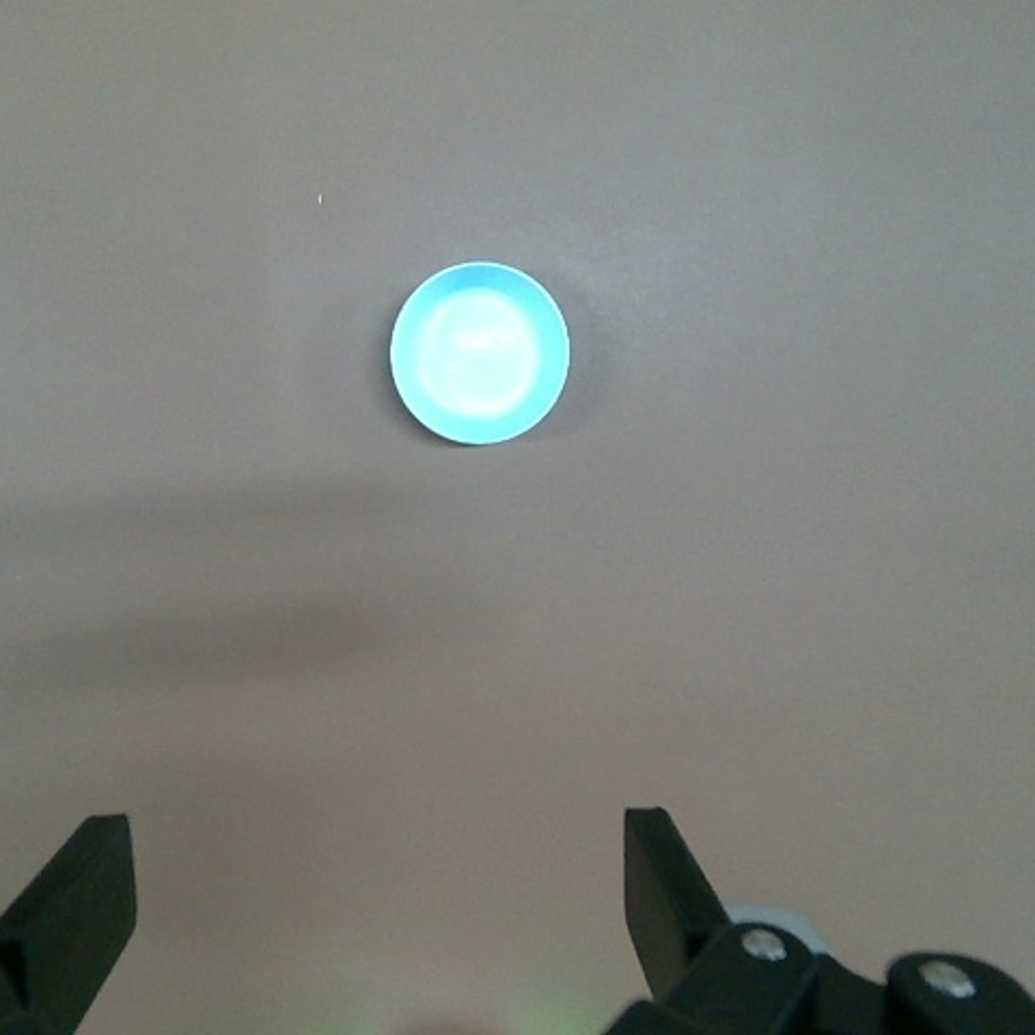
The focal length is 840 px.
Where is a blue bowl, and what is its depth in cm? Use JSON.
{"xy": [479, 339], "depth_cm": 58.9}
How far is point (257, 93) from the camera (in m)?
0.566
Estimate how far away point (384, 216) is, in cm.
58.1
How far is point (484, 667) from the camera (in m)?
0.641
